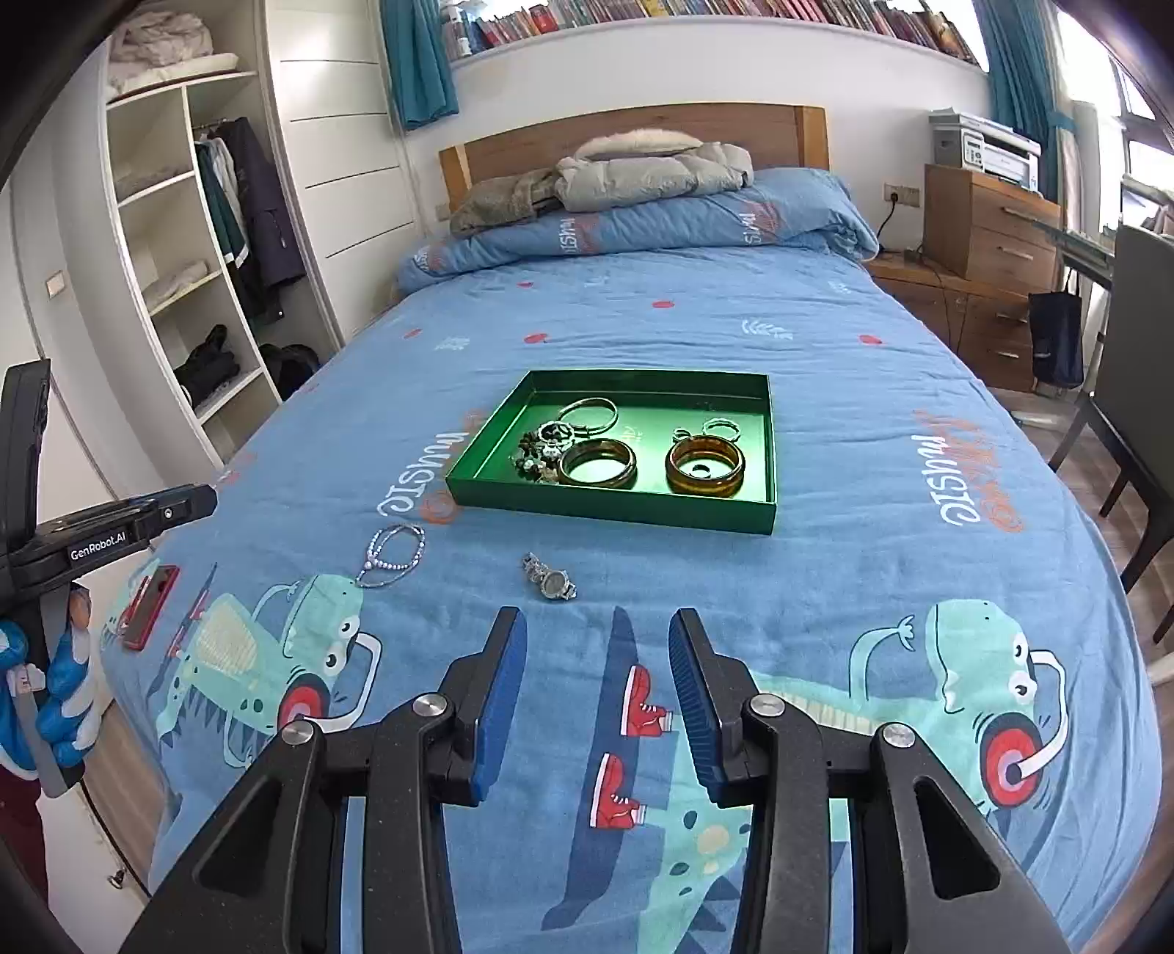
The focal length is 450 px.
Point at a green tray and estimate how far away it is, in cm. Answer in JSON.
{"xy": [658, 402], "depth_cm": 52.1}
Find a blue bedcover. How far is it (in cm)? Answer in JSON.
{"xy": [931, 581], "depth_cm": 28.0}
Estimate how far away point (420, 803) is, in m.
0.052
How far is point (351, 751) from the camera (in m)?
0.064
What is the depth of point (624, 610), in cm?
32.0
